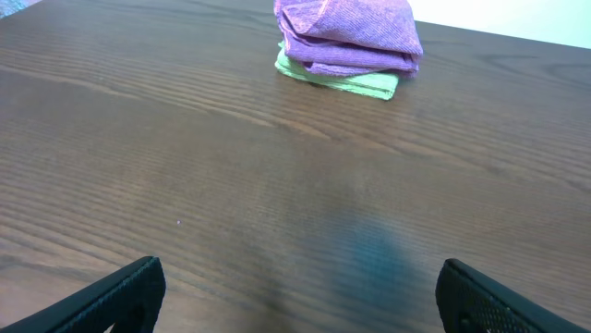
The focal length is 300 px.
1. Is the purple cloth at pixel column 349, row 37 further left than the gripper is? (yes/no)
No.
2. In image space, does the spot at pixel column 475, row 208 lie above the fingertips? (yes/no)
Yes.
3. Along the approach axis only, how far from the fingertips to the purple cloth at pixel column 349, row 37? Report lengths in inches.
About 10.3 in.
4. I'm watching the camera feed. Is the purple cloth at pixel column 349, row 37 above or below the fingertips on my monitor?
Above.
